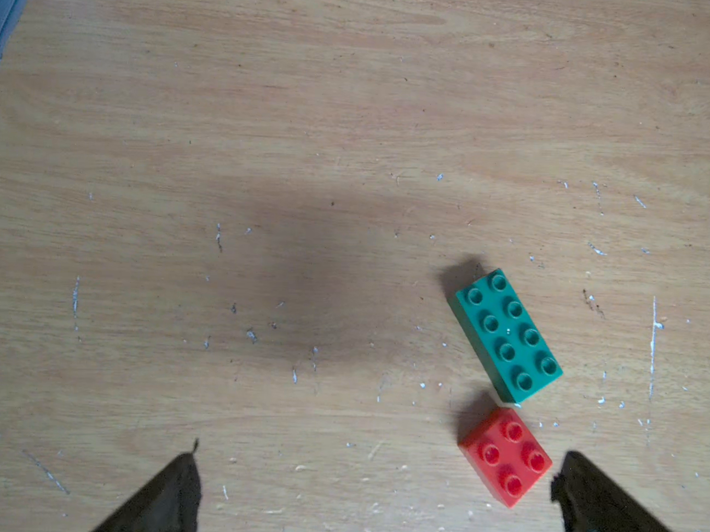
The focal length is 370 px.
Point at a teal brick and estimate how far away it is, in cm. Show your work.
Location: (491, 314)
Endpoints: (477, 354), (532, 322)
Span in pixels = √((532 − 477)² + (354 − 322)²) = 64 px
Physical span ≈ 3.5 cm
Depth = focal length × physical span ÷ span in pixels = 370 × 3.5 ÷ 64 = 20.2 cm
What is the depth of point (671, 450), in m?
0.210
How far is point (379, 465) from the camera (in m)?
0.199
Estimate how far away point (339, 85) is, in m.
0.272
